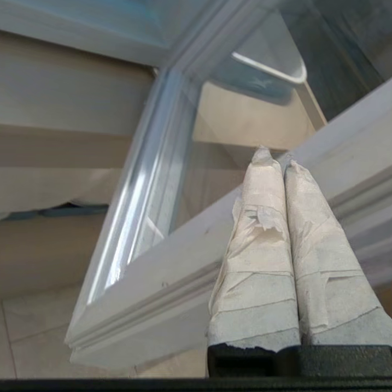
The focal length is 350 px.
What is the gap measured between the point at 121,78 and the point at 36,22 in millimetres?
113

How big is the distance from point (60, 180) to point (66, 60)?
341 millimetres

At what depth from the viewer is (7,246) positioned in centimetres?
79.3

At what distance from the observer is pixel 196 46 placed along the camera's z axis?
44.8 centimetres

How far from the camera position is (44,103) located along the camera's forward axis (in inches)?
15.60

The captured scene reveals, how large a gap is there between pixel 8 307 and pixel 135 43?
93.6 cm

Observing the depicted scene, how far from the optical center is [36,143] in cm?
41.1

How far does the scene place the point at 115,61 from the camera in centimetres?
48.6

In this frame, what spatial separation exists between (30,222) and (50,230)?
43mm

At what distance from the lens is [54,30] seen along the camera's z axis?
406mm

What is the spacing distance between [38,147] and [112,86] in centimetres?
11.7

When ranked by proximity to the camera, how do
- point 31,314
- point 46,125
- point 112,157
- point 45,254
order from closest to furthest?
point 46,125 → point 112,157 → point 45,254 → point 31,314

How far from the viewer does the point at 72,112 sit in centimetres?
41.3

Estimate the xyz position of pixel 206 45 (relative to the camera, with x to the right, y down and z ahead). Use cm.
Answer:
(1.5, -18.6, 44.3)

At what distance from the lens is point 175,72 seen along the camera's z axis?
18.78 inches

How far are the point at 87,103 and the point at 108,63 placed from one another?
0.08 m

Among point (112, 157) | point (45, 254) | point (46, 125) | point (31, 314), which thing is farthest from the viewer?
point (31, 314)

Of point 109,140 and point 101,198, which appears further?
point 101,198

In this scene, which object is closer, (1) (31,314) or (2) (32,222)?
(2) (32,222)

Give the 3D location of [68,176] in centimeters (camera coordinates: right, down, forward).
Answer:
(-24.0, -3.8, 73.0)

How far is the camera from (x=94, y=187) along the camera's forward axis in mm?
797

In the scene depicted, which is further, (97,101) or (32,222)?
(32,222)

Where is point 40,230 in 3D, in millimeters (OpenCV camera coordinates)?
(-337, 77, 846)
